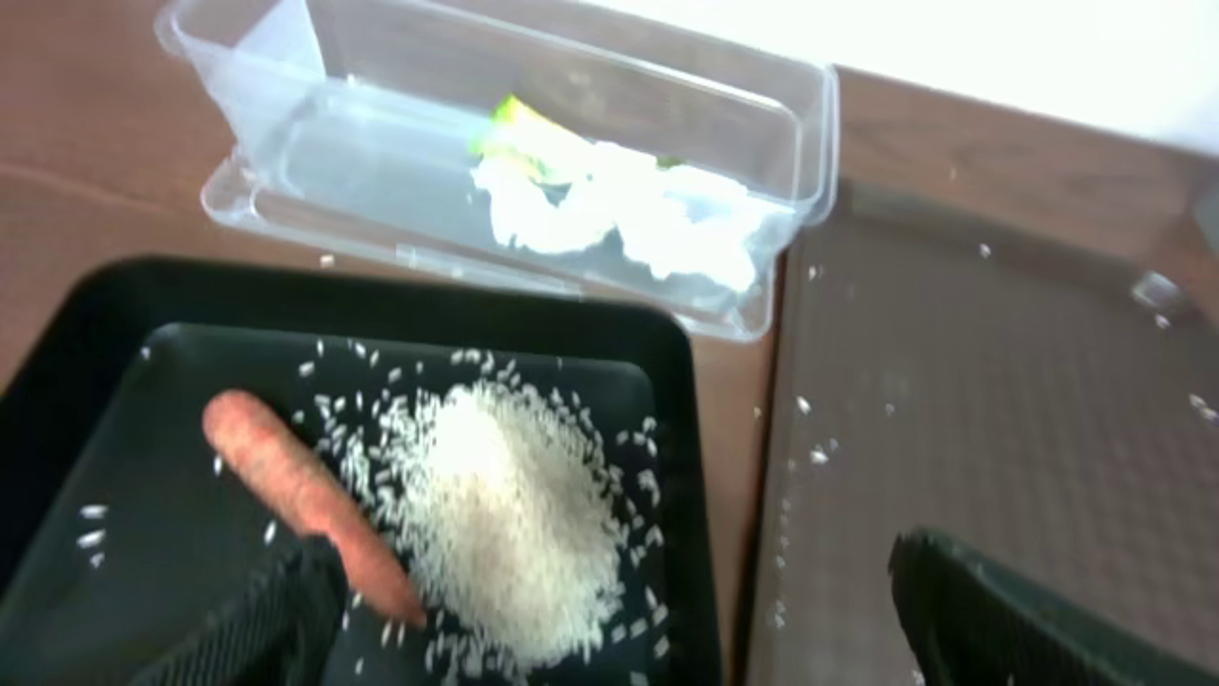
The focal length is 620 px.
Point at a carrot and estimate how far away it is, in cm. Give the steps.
Pixel: (277, 465)
Edges: (212, 399), (426, 621)
Size in the image = √((426 - 212)² + (621 - 399)²) = 308 px
Physical size ≈ 12.6 cm
Depth = focal length · physical size / size in the image = 620 · 12.6 / 308 = 25.4 cm
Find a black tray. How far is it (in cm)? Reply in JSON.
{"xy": [103, 444], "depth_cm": 26.1}
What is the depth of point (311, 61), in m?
0.38
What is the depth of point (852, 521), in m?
0.30
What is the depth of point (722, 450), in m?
0.31
